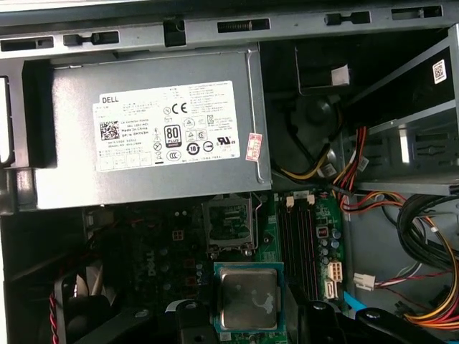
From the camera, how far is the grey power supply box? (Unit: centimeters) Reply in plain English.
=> 15.4 centimeters or so.
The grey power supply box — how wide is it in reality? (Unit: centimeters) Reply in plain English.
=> It measures about 8.0 centimeters.
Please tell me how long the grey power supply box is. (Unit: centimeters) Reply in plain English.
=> It comes to about 11.5 centimeters.
